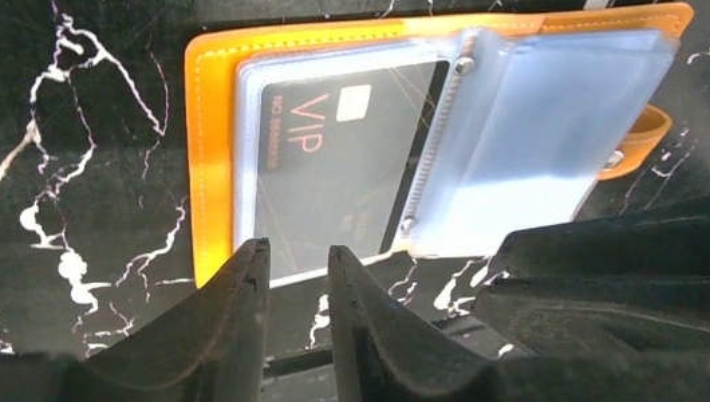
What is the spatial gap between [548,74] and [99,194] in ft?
0.443

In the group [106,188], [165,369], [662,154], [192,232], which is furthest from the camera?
[662,154]

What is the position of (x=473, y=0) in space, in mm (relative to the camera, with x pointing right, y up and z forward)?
(32, 55, 160)

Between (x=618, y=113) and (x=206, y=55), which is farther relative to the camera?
(x=618, y=113)

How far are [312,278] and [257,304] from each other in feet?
0.387

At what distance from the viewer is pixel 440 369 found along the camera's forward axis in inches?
2.84

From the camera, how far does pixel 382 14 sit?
152mm

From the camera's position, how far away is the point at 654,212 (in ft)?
0.535

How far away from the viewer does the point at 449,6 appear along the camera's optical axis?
0.158 metres

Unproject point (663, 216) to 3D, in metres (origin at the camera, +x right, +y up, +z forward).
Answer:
(0.080, -0.004, 0.158)

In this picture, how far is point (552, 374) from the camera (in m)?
0.034

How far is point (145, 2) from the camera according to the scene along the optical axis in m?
0.126

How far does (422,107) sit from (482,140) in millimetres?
24

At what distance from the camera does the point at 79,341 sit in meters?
0.211

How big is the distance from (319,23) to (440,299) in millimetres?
177

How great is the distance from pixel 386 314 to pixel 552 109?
112 mm

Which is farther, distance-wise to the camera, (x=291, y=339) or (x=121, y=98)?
(x=291, y=339)

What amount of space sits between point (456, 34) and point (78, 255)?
132 mm

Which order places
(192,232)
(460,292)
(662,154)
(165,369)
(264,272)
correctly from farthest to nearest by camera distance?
(460,292) → (662,154) → (192,232) → (264,272) → (165,369)

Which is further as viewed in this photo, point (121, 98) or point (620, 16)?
point (620, 16)

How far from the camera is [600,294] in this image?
0.472ft

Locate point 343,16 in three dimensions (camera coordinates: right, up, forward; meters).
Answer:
(-0.003, 0.047, 0.148)

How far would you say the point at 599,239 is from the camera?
166 millimetres
